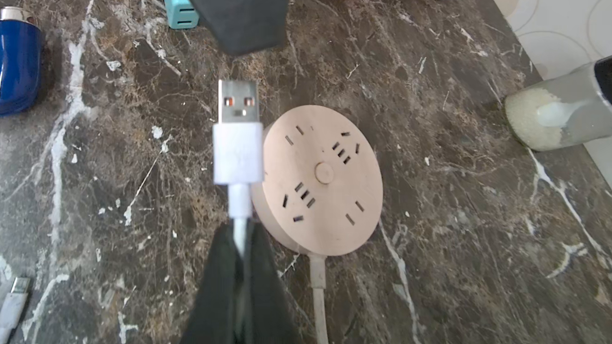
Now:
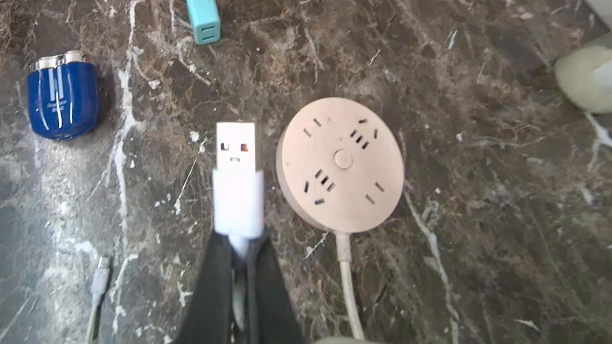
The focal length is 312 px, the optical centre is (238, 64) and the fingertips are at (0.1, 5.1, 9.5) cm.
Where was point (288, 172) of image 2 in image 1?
[267, 183]
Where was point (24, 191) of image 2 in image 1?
out of view
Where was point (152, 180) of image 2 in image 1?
[99, 180]
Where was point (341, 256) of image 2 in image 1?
[315, 282]
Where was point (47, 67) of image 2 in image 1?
out of view
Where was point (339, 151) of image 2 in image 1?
[321, 164]
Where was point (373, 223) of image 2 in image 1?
[352, 246]
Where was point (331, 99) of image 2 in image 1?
[313, 107]
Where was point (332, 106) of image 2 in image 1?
[316, 115]
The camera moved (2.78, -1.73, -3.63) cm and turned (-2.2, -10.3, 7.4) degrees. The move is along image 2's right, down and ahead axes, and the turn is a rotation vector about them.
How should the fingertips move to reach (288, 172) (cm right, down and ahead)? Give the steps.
In image 1: (267, 183)
Lens distortion: small
Corrected for the turn = (267, 183) rotated by (2.2, 10.3, -7.4) degrees = (339, 165)
Shift in x = 339 - 288 = 51 px
Pixels from centre = 339 - 238 = 101 px
Depth = (focal length × move right - pixels from centre × move ahead) / shift = (312 × 2.78 - 101 × (-3.63)) / 51 = (867.36 - (-366.63)) / 51 = 1233.99 / 51 = 24.2 cm
Right of the camera ≈ 3.9 cm
Down from the camera ≈ 7.8 cm
Offset = (right, down, depth) - fingertips = (3.9, 7.8, 24.2) - (0.1, 5.1, 9.5) = (3.8, 2.7, 14.7) cm
Between the fingers? no
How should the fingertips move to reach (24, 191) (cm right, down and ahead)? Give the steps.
In image 1: out of view, so can't triangulate
Depth by eye ≈ 25.9 cm
Right of the camera ≈ -17.9 cm
Down from the camera ≈ 9.9 cm
Offset = (right, down, depth) - fingertips = (-17.9, 9.9, 25.9) - (0.1, 5.1, 9.5) = (-18.0, 4.8, 16.4) cm
Between the fingers? no
